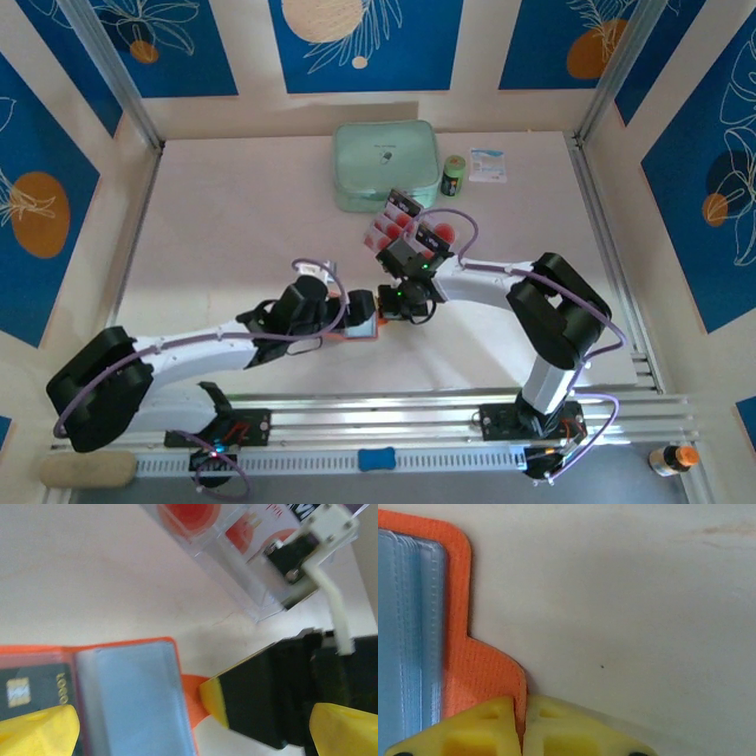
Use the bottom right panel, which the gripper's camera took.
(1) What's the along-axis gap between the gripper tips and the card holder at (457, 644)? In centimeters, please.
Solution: 0.6cm.
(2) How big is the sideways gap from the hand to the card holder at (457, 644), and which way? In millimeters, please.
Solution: 17mm left.
